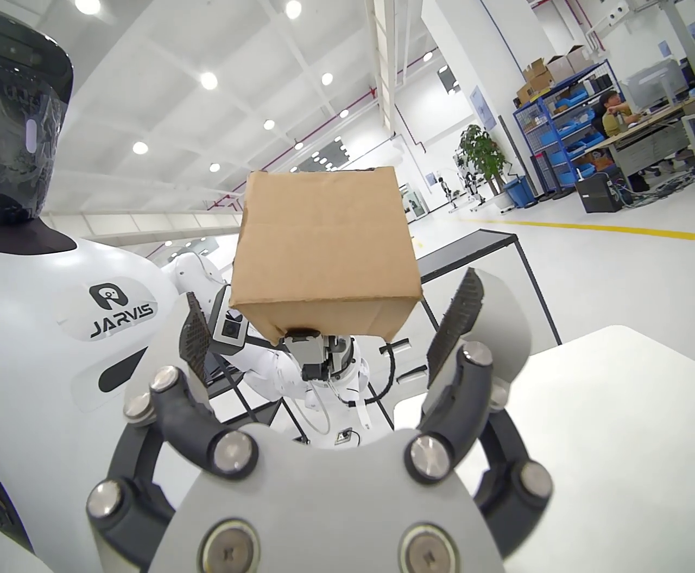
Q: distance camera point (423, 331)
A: Around 101.9 centimetres
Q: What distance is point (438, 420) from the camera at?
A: Around 6.5 centimetres
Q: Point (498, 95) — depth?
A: Around 388.2 centimetres
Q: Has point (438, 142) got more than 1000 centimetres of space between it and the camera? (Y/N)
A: N
